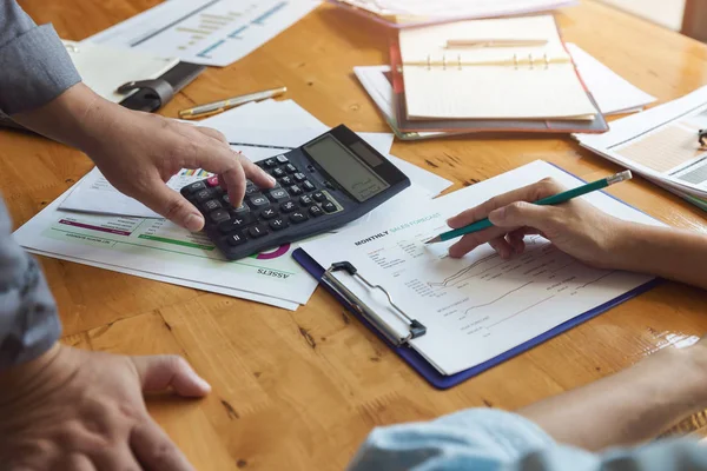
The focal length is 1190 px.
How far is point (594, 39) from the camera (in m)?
1.35
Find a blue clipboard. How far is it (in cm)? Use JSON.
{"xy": [487, 364], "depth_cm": 89.0}
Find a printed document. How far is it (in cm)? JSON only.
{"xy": [475, 282], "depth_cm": 96.7}
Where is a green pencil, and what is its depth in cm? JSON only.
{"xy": [543, 200], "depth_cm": 98.9}
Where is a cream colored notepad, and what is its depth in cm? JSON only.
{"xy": [491, 72], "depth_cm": 125.4}
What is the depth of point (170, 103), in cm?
124.4
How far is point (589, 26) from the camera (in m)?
1.39
